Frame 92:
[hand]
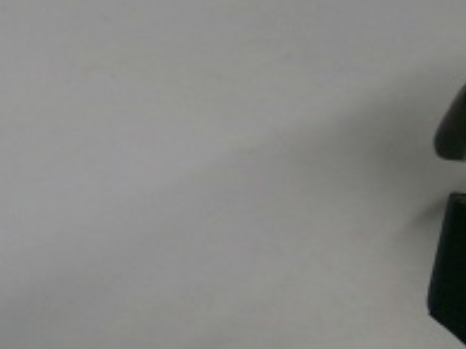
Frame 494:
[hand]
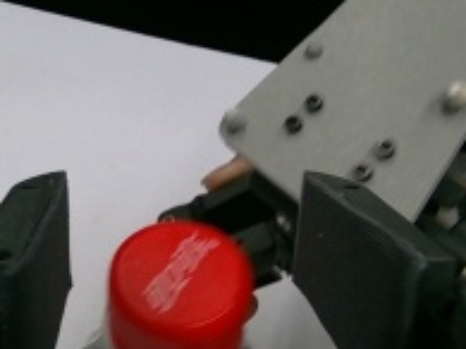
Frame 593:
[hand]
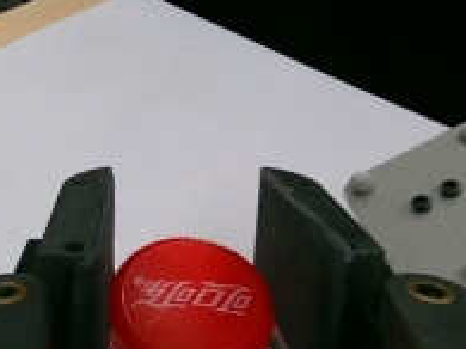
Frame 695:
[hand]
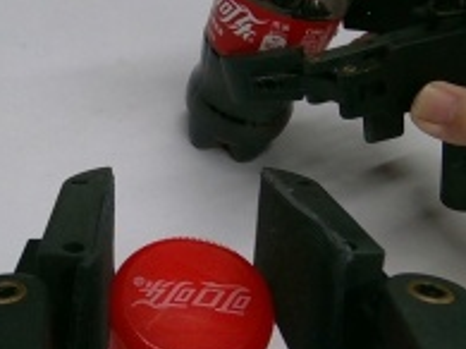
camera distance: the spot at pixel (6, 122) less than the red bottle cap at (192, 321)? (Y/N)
N

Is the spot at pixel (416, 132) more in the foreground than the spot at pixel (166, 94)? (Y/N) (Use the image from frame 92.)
N

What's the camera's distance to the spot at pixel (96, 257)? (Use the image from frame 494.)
Around 339 mm

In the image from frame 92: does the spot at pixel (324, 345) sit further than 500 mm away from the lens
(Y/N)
N

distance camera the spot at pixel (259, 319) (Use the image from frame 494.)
Around 328 mm

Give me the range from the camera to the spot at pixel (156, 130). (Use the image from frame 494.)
Around 438 mm

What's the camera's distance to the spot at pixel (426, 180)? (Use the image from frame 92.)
Around 322 mm

